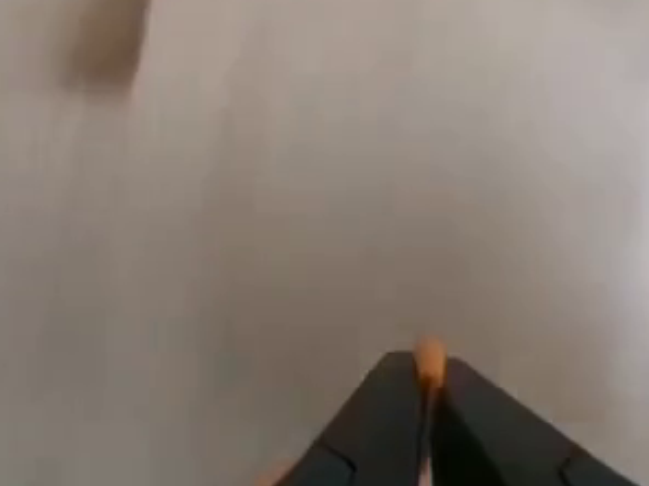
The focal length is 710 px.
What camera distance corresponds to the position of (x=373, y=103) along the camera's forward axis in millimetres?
123

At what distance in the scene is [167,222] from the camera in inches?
5.12

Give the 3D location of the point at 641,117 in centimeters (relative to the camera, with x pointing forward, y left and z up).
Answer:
(11.4, -5.2, 2.1)

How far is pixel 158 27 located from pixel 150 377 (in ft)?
0.208

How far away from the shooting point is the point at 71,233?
0.134 meters

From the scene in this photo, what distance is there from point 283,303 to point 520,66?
0.057 metres

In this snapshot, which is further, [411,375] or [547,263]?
[547,263]

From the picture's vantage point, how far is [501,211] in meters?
0.118

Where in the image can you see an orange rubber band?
(426, 364)

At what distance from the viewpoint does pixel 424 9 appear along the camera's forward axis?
0.121m

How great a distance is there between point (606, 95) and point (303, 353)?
0.067 m

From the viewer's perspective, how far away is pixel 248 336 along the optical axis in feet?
0.416

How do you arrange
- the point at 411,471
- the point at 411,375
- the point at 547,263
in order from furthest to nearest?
1. the point at 547,263
2. the point at 411,375
3. the point at 411,471

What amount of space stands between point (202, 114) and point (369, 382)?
6.1 cm

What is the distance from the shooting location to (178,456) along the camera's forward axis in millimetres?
129

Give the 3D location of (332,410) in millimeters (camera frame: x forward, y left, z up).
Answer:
(124, -1, -29)

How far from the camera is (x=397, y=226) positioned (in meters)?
0.122

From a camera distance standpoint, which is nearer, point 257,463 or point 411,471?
point 411,471
